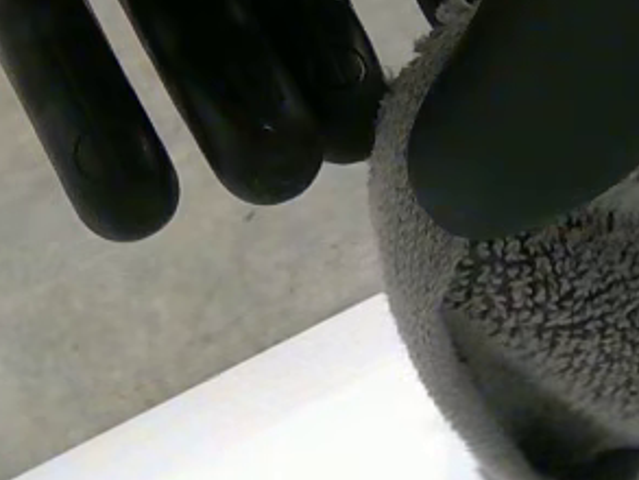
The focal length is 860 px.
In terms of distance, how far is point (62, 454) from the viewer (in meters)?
0.658

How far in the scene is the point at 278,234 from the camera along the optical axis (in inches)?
26.34

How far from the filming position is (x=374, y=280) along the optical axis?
685 mm

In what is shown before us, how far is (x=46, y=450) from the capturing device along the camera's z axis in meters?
0.658

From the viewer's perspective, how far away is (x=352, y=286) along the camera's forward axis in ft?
2.238

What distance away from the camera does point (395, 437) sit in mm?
413

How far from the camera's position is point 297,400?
531 mm

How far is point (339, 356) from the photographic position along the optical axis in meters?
0.572

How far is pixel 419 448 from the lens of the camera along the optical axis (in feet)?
1.282
